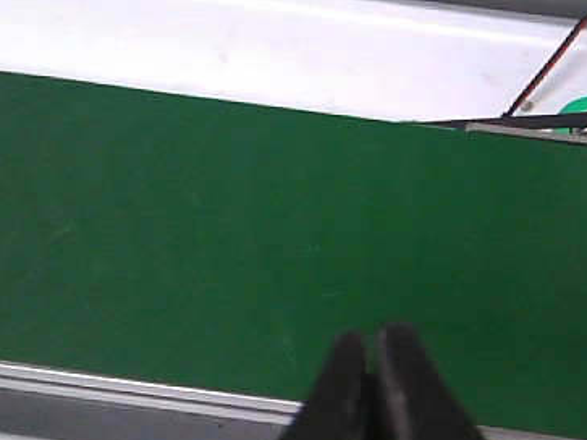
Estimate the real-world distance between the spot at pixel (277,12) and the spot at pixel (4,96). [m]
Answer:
0.206m
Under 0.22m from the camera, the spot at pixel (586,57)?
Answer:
No
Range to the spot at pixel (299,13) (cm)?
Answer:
52.9cm
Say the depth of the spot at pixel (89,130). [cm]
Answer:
37.5cm
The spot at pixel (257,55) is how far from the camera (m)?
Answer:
0.504m
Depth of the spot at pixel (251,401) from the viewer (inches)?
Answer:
11.7in
